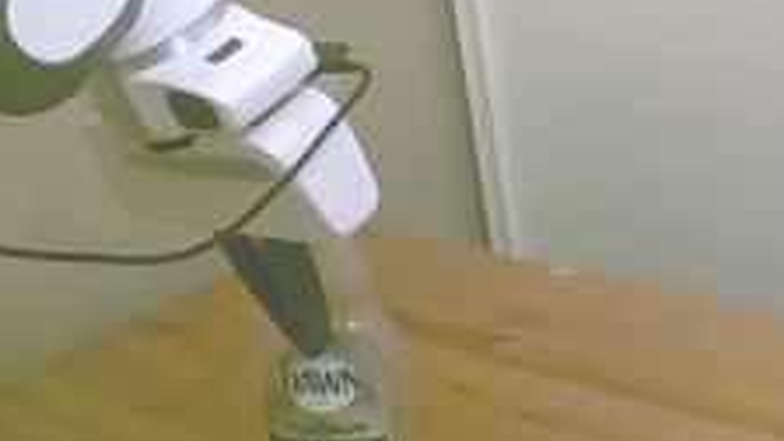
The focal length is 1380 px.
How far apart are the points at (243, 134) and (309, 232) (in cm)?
6.6
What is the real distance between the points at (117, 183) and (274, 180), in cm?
15.3
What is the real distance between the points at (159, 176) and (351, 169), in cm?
13.7
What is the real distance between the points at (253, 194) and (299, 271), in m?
0.075
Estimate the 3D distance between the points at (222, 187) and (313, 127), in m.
0.081
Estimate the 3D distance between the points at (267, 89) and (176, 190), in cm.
12.9
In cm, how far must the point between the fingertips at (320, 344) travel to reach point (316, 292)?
3.9
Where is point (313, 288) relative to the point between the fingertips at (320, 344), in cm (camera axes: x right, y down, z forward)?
0.0, -3.6, -2.2
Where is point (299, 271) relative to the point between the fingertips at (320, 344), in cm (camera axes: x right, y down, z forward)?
-0.6, -4.8, -3.3
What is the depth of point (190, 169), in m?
0.744
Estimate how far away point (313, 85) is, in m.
0.695
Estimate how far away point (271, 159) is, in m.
0.672
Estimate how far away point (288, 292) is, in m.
0.765
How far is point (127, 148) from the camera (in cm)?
77.3
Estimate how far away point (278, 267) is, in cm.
75.6
